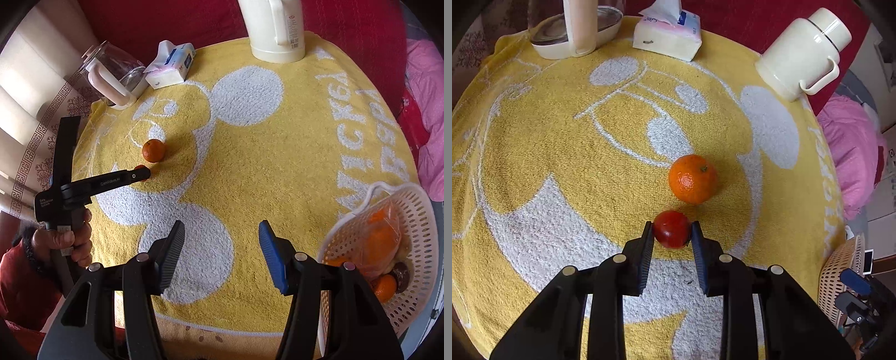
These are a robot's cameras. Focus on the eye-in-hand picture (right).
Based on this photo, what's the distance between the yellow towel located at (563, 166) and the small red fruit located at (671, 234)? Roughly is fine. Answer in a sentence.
Going straight from the yellow towel located at (563, 166) to the small red fruit located at (671, 234) covers 0.11 meters.
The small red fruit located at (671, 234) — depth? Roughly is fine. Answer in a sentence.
In this image, the depth of the small red fruit located at (671, 234) is roughly 0.11 meters.
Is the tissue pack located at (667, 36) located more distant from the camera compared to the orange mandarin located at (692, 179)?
yes
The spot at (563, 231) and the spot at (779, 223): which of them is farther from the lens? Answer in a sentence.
In terms of distance to the camera, between the spot at (563, 231) and the spot at (779, 223) the larger belongs to the spot at (779, 223).
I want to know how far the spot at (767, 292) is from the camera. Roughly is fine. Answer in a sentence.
Measured from the camera, the spot at (767, 292) is 0.06 meters away.
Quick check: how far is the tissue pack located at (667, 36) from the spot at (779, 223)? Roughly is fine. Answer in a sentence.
In the real scene, the tissue pack located at (667, 36) and the spot at (779, 223) are separated by 0.28 meters, point to point.
